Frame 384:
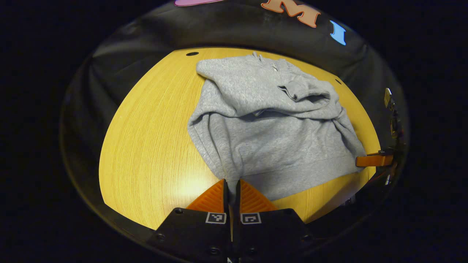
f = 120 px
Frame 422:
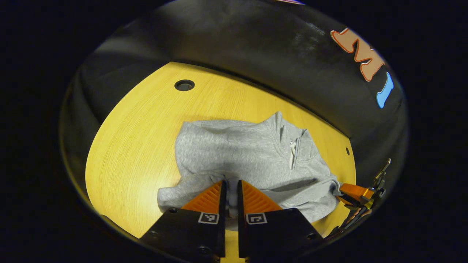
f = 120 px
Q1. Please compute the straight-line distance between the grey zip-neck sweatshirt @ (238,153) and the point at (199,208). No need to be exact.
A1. About 14 centimetres

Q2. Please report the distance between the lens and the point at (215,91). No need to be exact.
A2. About 29 centimetres

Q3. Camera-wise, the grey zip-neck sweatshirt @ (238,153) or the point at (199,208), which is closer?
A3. The point at (199,208)

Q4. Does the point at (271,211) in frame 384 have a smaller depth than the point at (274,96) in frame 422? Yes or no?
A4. Yes

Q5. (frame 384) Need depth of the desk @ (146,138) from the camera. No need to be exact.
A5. About 17 centimetres

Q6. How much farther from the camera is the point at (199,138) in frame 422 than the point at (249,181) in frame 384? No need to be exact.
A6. 4 centimetres

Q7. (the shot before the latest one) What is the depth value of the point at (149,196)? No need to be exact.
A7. About 12 centimetres

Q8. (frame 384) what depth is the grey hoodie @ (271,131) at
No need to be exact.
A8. About 19 centimetres

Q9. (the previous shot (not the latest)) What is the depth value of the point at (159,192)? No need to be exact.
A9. About 13 centimetres

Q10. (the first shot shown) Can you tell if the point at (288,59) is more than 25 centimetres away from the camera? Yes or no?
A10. Yes

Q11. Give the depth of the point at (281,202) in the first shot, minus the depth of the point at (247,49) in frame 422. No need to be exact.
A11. -7 centimetres

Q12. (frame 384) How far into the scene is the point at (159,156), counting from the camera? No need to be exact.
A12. About 16 centimetres

